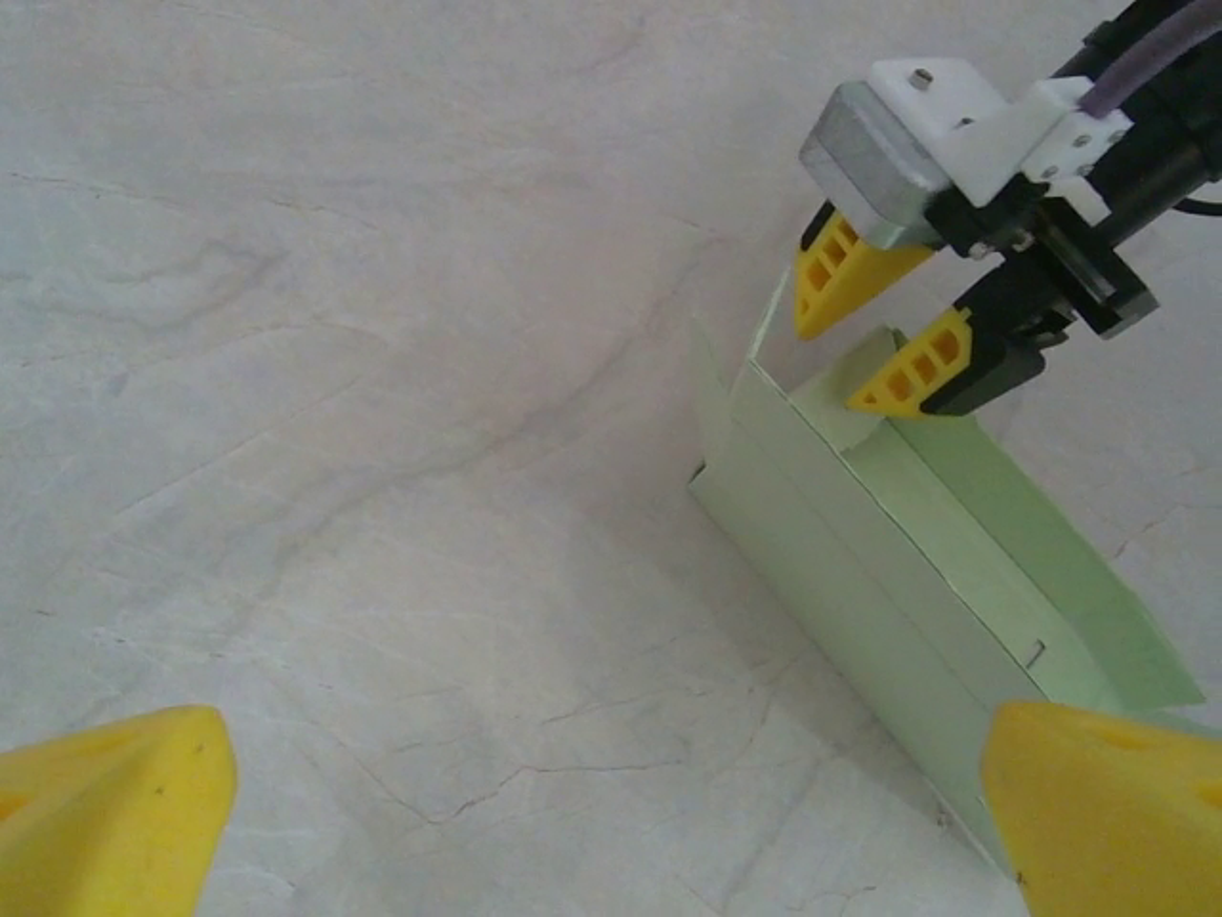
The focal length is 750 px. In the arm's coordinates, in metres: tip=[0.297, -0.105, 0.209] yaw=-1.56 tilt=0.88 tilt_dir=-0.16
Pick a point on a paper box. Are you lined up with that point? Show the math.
Paper box: pixel (917, 554)
Spot straight below the gripper: (498, 774)
Offset right in the image ≈ 0.110 m
Offset up in the image ≈ 0.055 m
Image right, in the arm's axes = (cos(yaw), sin(yaw)) = (cos(-1.56), sin(-1.56)) = (0.011, -1.000)
Image up, in the arm's axes = (-sin(yaw), cos(yaw)) = (1.000, 0.011)
Move = offset right × image right + offset up × image up = 0.110 × (0.011, -1.000) + 0.055 × (1.000, 0.011) = (0.056, -0.109) m
Target = tip + move = (0.297, -0.105) + (0.056, -0.109) = (0.353, -0.214) m
Length of the move = √(0.056² + (-0.109)²) = 0.123 m
Lined up (within 0.02 m)? 0.123 ≥ 0.02, so no
